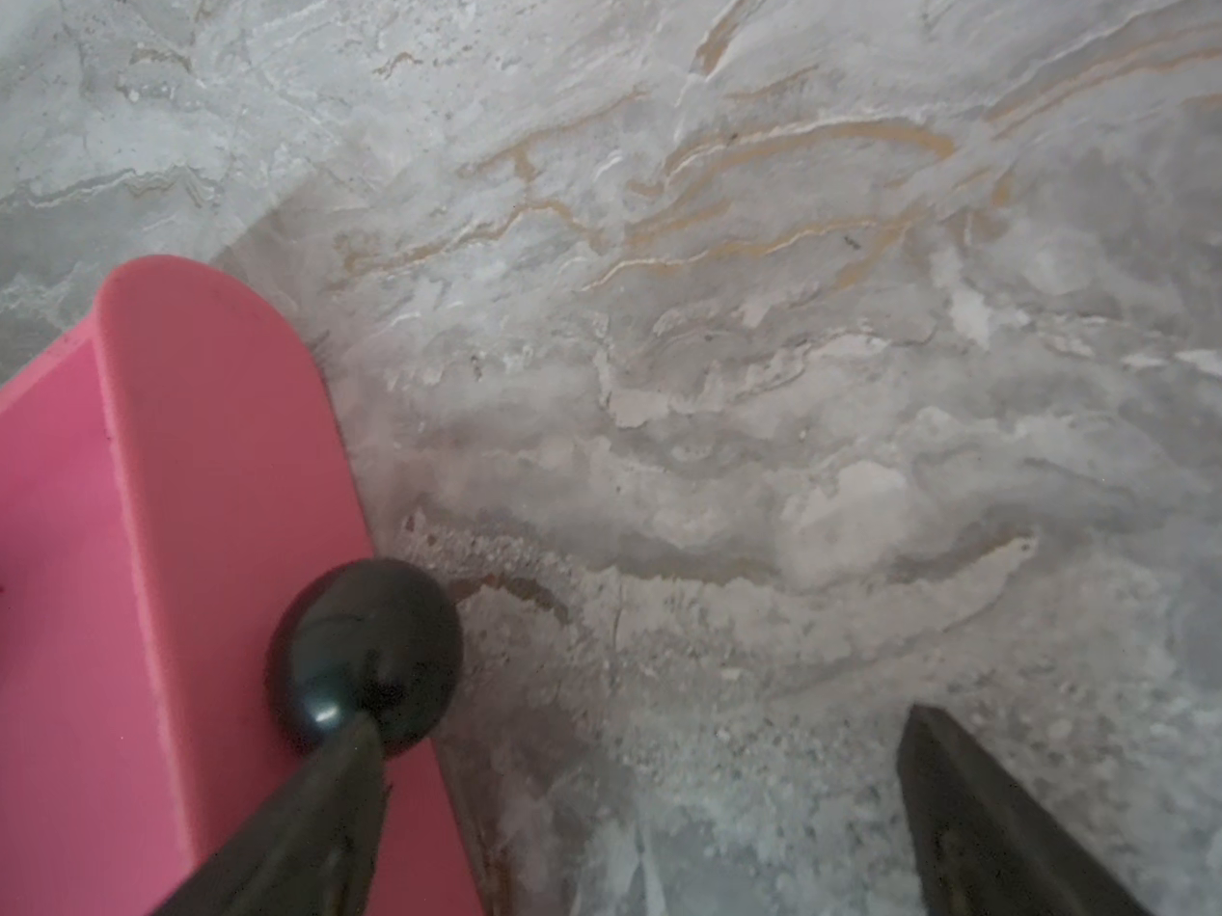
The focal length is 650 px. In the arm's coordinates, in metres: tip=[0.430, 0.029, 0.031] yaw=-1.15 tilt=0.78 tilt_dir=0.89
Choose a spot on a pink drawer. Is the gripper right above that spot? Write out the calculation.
Pink drawer: pixel (10, 615)
Spot straight below the gripper: (698, 718)
Gap right in the picture ≈ -0.192 m
Gap up in the picture ≈ 0.007 m
Picture right, in the arm's axes = (cos(yaw), sin(yaw)) = (cos(-1.15), sin(-1.15)) = (0.408, -0.913)
Picture up, in the arm's axes = (-sin(yaw), cos(yaw)) = (0.913, 0.408)
Move = gap right × picture right + gap up × picture up = -0.192 × (0.408, -0.913) + 0.007 × (0.913, 0.408) = (-0.072, 0.178) m
New position = tip + move = (0.430, 0.029) + (-0.072, 0.178) = (0.358, 0.207) m
Distance to move = √((-0.072)² + 0.178²) = 0.192 m
Lined up (within 0.02 m)? 0.192 ≥ 0.02, so no
